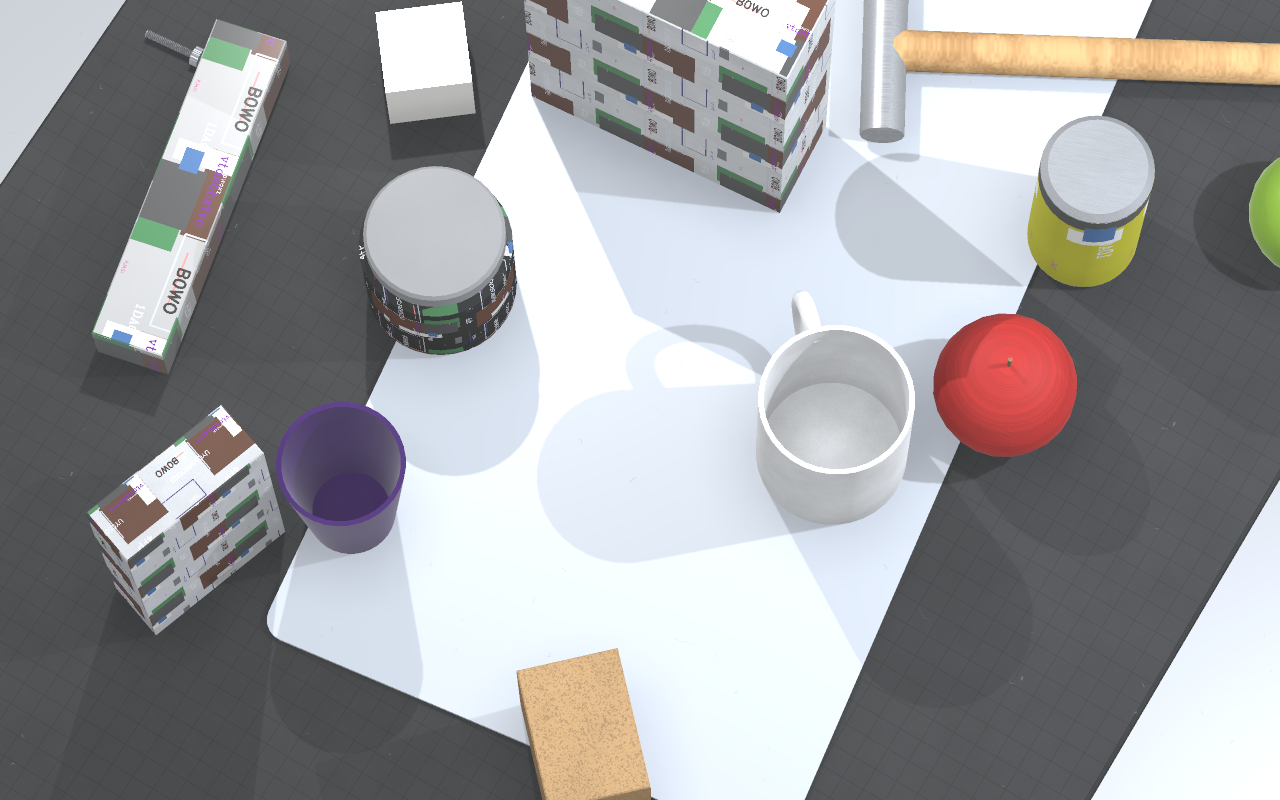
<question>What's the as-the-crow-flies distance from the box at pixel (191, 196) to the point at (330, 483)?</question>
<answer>about 0.19 meters</answer>
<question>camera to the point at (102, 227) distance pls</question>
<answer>about 3.00 meters</answer>
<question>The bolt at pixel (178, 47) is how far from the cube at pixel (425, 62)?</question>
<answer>about 0.16 meters</answer>
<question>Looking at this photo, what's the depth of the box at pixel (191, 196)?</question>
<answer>about 2.96 meters</answer>
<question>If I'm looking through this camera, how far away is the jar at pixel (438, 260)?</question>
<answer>about 2.88 meters</answer>
